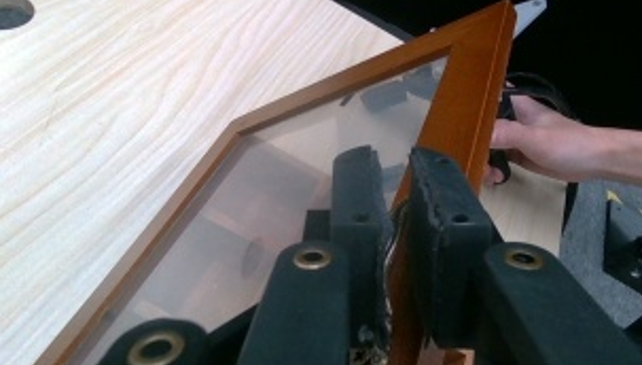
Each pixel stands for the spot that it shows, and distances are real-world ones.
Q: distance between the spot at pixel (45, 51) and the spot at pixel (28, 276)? about 19.0cm
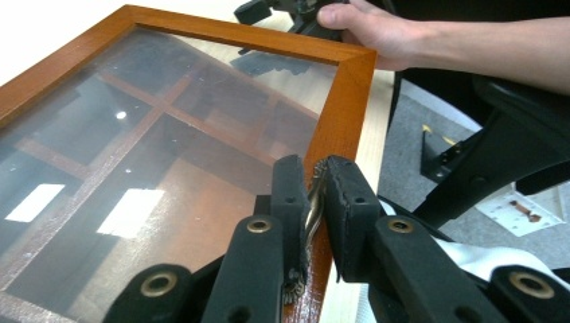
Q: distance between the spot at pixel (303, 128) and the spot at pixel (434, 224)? about 45.1cm
